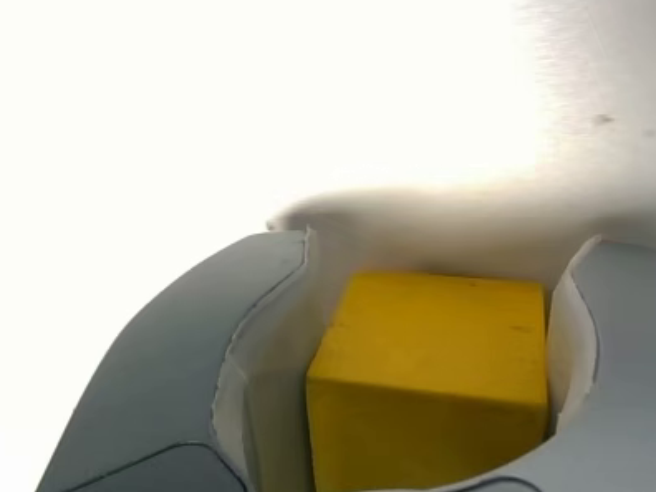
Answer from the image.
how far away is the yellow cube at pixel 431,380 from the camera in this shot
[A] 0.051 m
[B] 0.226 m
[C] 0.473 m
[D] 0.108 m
D
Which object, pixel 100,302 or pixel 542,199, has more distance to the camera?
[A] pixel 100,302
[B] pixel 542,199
A
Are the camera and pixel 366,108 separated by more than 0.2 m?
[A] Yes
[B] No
B
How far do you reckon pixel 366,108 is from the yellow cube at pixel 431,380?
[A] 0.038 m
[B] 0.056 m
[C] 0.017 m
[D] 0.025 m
B
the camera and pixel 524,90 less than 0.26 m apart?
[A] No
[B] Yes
B
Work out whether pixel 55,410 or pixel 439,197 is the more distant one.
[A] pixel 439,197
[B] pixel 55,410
B
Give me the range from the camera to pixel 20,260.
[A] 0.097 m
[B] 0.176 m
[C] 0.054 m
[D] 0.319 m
B
